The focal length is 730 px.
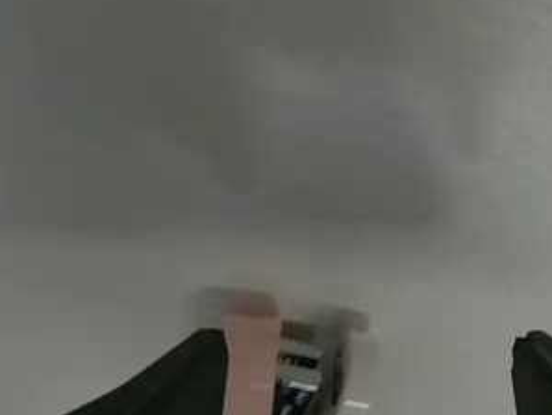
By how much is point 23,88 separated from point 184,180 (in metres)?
0.038

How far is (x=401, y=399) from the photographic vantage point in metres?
0.215

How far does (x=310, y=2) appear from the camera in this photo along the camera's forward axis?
14.0cm

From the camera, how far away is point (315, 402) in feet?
0.648

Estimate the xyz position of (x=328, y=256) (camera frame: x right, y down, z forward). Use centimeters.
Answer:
(1.3, 1.2, 18.1)

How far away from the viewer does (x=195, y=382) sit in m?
0.122

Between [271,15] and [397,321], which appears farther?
[397,321]

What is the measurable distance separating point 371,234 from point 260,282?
32mm

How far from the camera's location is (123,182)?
171mm

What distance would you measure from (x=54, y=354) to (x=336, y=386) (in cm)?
8.0

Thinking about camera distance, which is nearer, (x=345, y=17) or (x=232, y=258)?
(x=345, y=17)

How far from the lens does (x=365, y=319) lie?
194 mm

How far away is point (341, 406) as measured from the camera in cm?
18.5

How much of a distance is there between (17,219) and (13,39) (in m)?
0.047

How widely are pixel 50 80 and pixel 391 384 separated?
124mm

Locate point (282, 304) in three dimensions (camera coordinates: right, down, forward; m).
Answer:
(0.002, 0.026, 0.193)

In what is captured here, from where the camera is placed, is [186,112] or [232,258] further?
[232,258]

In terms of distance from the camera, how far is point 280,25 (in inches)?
5.64

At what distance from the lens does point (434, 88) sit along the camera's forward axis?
0.149 metres

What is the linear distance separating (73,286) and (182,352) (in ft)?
0.246

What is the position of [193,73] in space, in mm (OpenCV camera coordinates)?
(-16, -27, 152)
